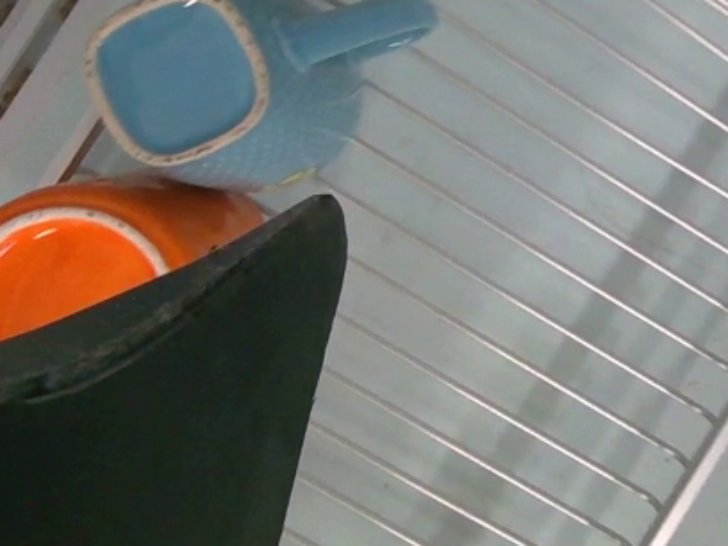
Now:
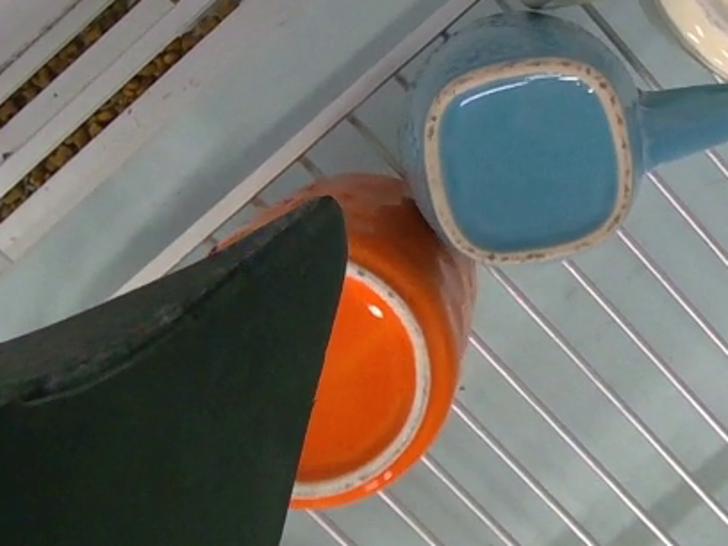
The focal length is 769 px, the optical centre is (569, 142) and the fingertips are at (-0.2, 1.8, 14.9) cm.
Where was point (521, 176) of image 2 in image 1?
[174, 89]
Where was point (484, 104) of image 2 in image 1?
[127, 40]
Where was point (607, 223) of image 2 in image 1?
[259, 108]
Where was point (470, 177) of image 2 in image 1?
[134, 102]
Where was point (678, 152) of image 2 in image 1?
[328, 45]
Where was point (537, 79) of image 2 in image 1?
[161, 9]
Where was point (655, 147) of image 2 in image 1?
[297, 43]
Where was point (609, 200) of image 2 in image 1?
[251, 88]
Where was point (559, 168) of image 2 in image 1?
[203, 74]
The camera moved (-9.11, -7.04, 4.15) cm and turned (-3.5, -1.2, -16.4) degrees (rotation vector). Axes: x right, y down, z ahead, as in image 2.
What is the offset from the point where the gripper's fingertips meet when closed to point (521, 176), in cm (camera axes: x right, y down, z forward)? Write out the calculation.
In image 1: (174, 89)
Lens distortion: small
Corrected for the turn = (174, 89) rotated by (3.5, 1.2, 16.4) degrees = (228, -65)
Disparity in x = 228 - 521 = -293 px
Pixels from centre = 228 - 569 = -341 px
Depth = (focal length * move right - pixels from centre * move ahead) / disparity = (769 * (-9.11) - (-341) * 4.15) / (-293) = (-7005.59 - (-1415.15)) / (-293) = -5590.44 / (-293) = 19.1 cm
Right of the camera = (x - centre x) * depth / focal length = (521 - 569) * 19.1 / 769 = -1.2 cm
Down from the camera = (y - centre y) * depth / focal length = (176 - 142) * 19.1 / 769 = 0.8 cm
From the fingertips = (right, down, depth) - fingertips = (-1.2, 0.8, 19.1) - (-0.2, 1.8, 14.9) = (-1.0, -1.0, 4.2) cm
Would the fingertips close on that exact spot? no
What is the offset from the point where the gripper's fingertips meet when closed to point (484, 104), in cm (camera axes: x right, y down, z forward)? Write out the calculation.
In image 1: (127, 40)
Lens distortion: small
Corrected for the turn = (127, 40) rotated by (3.5, 1.2, 16.4) degrees = (195, -126)
Disparity in x = 195 - 484 = -289 px
Pixels from centre = 195 - 569 = -374 px
Depth = (focal length * move right - pixels from centre * move ahead) / disparity = (769 * (-9.11) - (-374) * 4.15) / (-289) = (-7005.59 - (-1552.1)) / (-289) = -5453.49 / (-289) = 18.9 cm
Right of the camera = (x - centre x) * depth / focal length = (484 - 569) * 18.9 / 769 = -2.1 cm
Down from the camera = (y - centre y) * depth / focal length = (104 - 142) * 18.9 / 769 = -0.9 cm
From the fingertips = (right, down, depth) - fingertips = (-2.1, -0.9, 18.9) - (-0.2, 1.8, 14.9) = (-1.9, -2.7, 4.0) cm
Would the fingertips close on that exact spot? no
